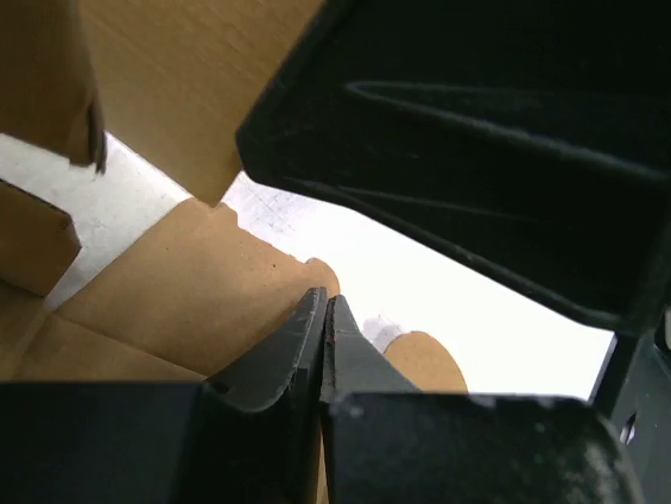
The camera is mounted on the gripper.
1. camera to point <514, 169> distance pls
The z-distance from the camera to point <514, 169> is 61 millimeters.
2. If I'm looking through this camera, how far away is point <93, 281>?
The range from the camera to point <93, 281> is 123 millimeters.
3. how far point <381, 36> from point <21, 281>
As the crow flies, point <381, 36> to point <21, 281> is 101 millimeters.
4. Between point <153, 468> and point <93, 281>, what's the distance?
Point <93, 281> lies at a distance from point <153, 468> of about 107 millimeters.
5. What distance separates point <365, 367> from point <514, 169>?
The estimated distance from point <514, 169> to point <365, 367> is 45 millimeters.
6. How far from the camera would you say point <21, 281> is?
The camera is separated from point <21, 281> by 112 millimeters.
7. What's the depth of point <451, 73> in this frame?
Point <451, 73> appears at a camera distance of 62 millimeters.
